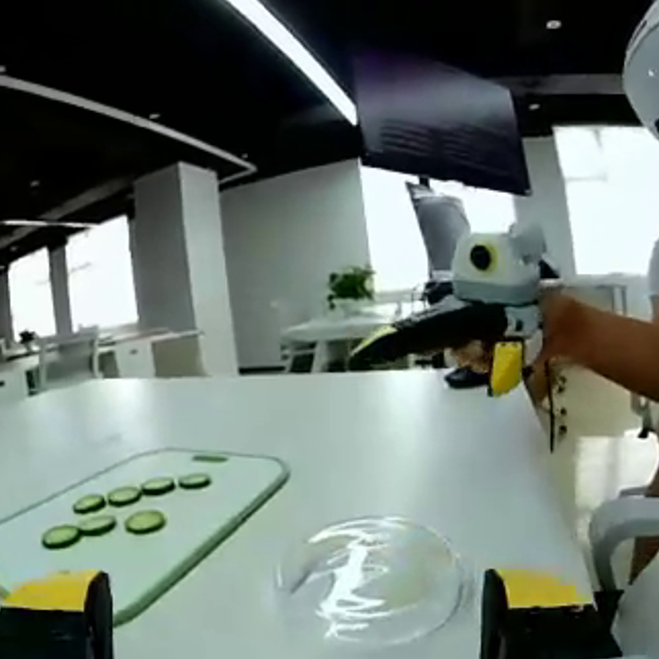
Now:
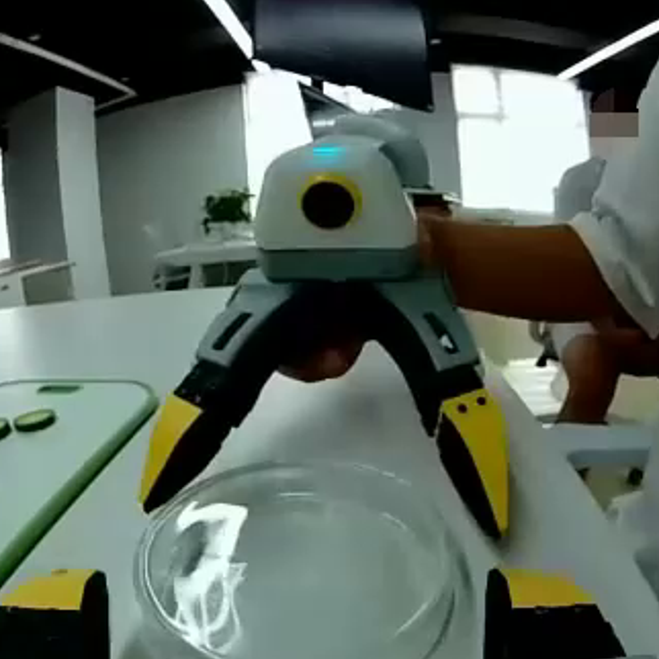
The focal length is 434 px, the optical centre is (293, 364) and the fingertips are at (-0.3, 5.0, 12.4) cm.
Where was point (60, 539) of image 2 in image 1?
[218, 559]
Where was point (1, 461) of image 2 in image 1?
[171, 507]
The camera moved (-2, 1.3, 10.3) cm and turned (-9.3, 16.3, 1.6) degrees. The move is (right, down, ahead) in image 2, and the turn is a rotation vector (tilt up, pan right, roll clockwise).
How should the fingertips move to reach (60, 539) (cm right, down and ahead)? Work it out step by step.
Same point in image 1: (218, 559)
Lens distortion: too large to triangulate
Depth ≈ 16.0 cm
Right of the camera ≈ -10.3 cm
Down from the camera ≈ 7.7 cm
Offset = (right, down, depth) - fingertips = (-10.3, 7.7, 16.0) - (-0.3, 5.0, 12.4) = (-10.0, 2.7, 3.6) cm
If I closed now, would that point be between the fingertips? no
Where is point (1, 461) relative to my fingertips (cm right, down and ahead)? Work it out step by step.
Same point in image 1: (171, 507)
Lens distortion: too large to triangulate
Depth ≈ 21.1 cm
Right of the camera ≈ -17.4 cm
Down from the camera ≈ 5.8 cm
Offset = (right, down, depth) - fingertips = (-17.4, 5.8, 21.1) - (-0.3, 5.0, 12.4) = (-17.1, 0.8, 8.7) cm
If I closed now, would that point be between the fingertips? no
